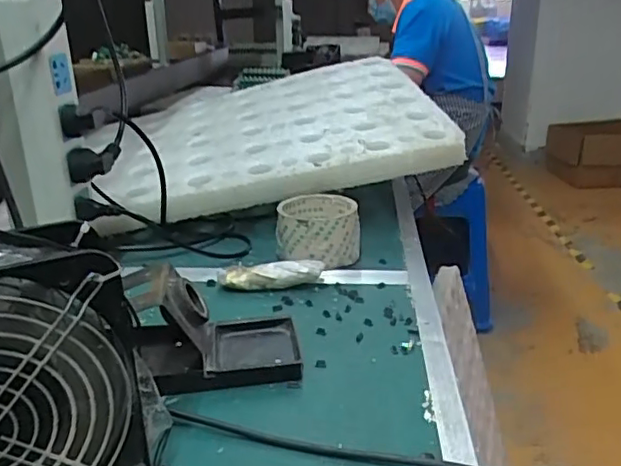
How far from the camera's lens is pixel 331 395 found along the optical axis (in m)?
0.411

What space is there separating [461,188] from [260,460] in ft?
5.237

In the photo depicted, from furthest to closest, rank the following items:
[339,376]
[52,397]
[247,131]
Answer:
[247,131], [339,376], [52,397]

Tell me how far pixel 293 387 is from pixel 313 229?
0.649ft

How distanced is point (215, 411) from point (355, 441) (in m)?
0.097

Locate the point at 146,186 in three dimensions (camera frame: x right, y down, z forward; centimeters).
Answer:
(-19.2, -5.4, 69.5)

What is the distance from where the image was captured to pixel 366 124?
757 mm

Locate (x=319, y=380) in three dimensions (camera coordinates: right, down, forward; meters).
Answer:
(0.007, 0.107, 0.429)

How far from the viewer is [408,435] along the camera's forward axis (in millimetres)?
370

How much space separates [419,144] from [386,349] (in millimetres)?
303

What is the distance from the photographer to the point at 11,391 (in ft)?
0.908

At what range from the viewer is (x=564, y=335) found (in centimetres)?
194.2

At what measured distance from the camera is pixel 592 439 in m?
1.521

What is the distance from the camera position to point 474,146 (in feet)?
5.975

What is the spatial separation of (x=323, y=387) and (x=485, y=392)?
83.8cm

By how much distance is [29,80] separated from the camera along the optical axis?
515 mm

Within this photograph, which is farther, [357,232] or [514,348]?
[514,348]

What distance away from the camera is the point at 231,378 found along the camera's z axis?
41.9 centimetres

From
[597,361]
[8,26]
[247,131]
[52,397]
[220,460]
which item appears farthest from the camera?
[597,361]

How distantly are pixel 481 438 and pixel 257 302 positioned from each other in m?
0.696

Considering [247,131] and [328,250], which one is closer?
[328,250]

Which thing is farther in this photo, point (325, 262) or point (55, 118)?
point (325, 262)

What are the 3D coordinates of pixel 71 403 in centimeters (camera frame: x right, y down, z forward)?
(-11.7, 8.4, 29.3)
